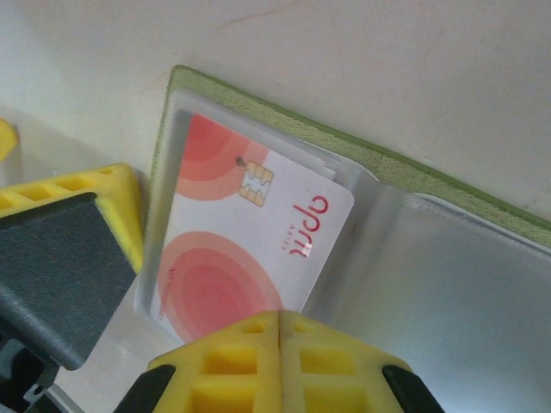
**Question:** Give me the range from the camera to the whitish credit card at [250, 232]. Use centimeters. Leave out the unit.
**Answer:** 10.9

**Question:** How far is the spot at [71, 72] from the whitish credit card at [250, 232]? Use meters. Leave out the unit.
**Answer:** 0.109

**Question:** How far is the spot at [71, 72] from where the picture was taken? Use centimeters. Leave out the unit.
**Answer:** 14.4

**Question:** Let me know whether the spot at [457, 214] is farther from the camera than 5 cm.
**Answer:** Yes

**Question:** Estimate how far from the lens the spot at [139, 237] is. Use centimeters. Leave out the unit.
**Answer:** 12.5

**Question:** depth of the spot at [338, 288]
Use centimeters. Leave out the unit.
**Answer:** 10.2

